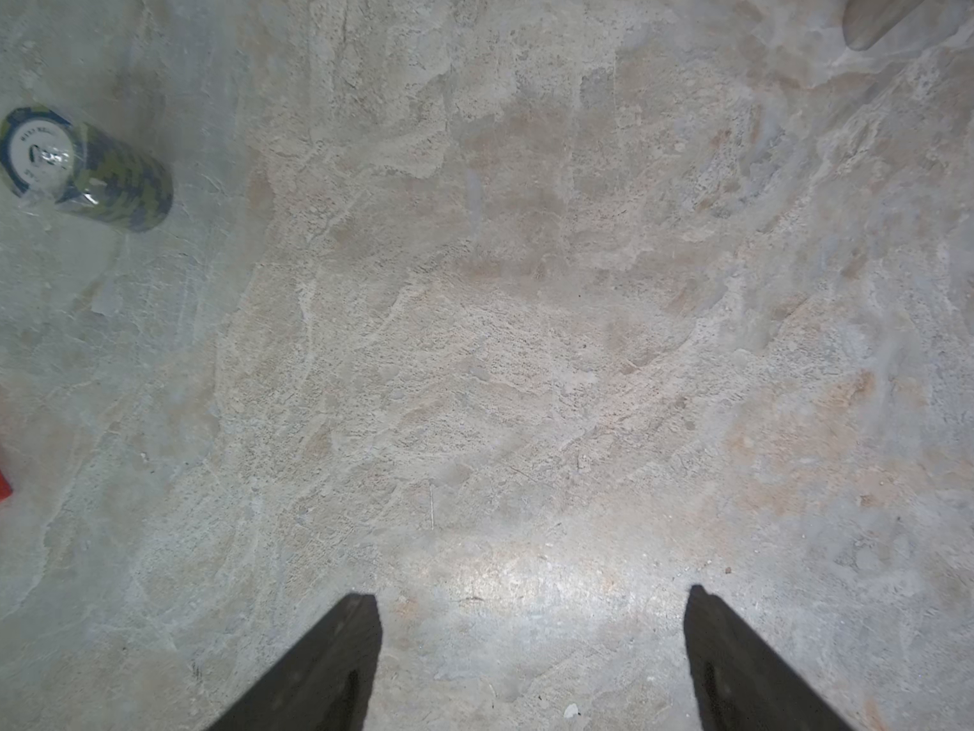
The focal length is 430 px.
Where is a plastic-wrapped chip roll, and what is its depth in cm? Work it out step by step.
Location: (63, 162)
Endpoints: (68, 212), (100, 130)
Size in the image = sqrt((100 - 68)**2 + (212 - 130)**2) = 88 px
Actual size ~ 3.7 cm
Distance = focal length * actual size / size in the image = 430 * 3.7 / 88 = 18.1 cm
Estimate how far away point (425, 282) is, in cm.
22.7
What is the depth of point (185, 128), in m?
0.220
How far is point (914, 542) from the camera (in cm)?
24.1
